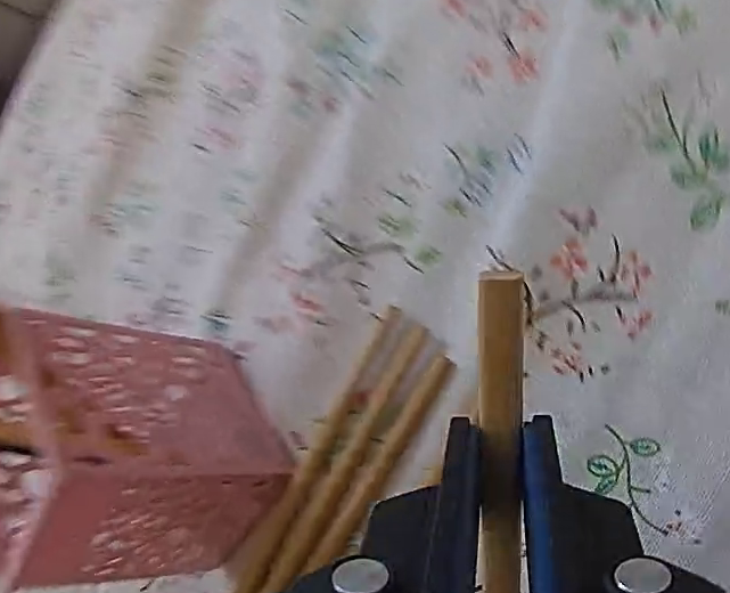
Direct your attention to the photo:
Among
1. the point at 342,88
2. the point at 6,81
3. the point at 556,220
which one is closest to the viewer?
the point at 556,220

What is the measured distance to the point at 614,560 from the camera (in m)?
0.083

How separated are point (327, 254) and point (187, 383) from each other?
0.070 meters

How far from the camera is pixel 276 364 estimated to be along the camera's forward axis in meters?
0.268

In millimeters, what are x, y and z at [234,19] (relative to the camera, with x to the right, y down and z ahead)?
(-72, -141, 341)

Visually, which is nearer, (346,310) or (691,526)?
(691,526)

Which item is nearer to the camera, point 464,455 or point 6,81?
point 464,455

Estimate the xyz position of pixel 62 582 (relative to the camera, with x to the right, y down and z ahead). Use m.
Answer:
(-0.110, 0.098, 0.215)

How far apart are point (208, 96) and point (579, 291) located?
0.224 m

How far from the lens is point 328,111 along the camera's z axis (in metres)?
0.273

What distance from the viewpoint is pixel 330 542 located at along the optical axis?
234 millimetres

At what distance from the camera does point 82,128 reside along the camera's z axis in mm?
411

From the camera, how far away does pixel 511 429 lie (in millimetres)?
116

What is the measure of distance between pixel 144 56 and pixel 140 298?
0.461 ft

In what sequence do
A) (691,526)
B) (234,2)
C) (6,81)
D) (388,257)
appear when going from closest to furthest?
1. (691,526)
2. (388,257)
3. (234,2)
4. (6,81)

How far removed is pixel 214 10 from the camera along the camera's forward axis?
14.01 inches

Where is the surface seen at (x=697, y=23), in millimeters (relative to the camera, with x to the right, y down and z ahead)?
(96, -82, 180)

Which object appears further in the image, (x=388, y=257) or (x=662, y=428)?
(x=388, y=257)

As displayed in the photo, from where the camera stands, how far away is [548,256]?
0.202 meters

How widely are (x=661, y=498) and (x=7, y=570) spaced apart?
20.1cm

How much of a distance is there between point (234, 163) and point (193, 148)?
40 millimetres

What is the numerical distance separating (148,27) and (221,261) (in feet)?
0.570

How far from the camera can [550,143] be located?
20.6cm
